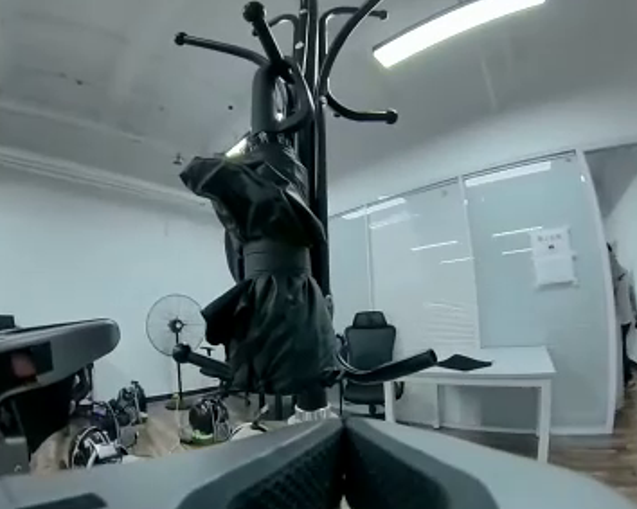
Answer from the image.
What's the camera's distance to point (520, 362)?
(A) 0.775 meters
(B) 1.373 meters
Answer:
B
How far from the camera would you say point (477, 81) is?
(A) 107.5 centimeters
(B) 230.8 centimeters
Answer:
B
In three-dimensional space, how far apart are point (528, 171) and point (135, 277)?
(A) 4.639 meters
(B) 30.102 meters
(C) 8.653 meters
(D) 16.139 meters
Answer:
A
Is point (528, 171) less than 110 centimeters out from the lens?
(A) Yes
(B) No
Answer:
B
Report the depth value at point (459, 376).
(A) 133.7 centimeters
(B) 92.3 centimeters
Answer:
A
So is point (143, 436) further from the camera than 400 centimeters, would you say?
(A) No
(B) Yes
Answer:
A
